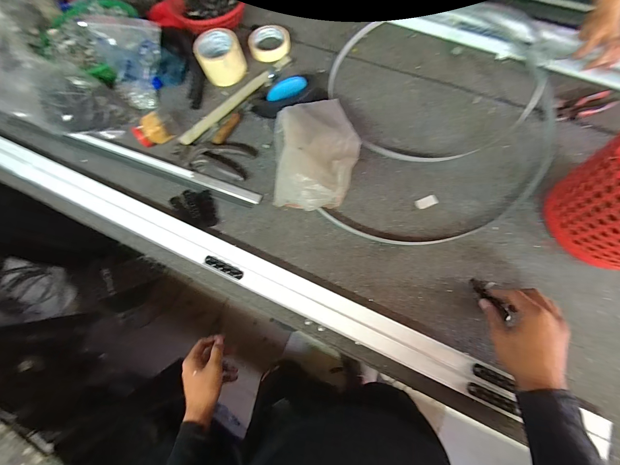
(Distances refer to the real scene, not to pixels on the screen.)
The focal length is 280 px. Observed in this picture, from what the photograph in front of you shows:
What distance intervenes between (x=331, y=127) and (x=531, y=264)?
44.6cm

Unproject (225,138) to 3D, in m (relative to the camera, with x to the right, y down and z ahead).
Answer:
(-0.192, -0.216, 0.629)

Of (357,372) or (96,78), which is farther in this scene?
(357,372)

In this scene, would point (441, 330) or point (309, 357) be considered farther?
point (309, 357)

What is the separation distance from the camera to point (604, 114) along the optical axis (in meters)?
0.590

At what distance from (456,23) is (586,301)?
2.210 feet

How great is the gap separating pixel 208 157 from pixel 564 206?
684 mm

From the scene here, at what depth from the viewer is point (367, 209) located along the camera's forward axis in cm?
56.1

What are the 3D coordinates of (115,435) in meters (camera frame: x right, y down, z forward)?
(-0.606, 0.634, 0.859)

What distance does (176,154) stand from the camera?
23.82 inches

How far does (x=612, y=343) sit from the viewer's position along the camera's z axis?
0.470 metres

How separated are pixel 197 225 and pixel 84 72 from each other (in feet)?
1.465

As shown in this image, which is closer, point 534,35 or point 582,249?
point 582,249

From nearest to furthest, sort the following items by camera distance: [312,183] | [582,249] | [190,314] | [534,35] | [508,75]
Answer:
[312,183]
[582,249]
[534,35]
[508,75]
[190,314]

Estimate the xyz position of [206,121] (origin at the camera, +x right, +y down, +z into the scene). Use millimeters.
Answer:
(-241, -260, 642)

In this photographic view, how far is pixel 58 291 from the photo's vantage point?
6.000 ft

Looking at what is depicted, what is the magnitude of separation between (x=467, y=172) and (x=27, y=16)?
1.210 meters

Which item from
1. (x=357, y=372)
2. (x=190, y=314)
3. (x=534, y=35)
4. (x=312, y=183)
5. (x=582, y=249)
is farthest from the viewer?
(x=190, y=314)

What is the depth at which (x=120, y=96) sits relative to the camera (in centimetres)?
66.2

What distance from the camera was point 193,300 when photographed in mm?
1948

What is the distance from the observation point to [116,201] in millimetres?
608

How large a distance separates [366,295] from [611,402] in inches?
15.92

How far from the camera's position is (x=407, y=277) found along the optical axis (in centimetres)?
50.9
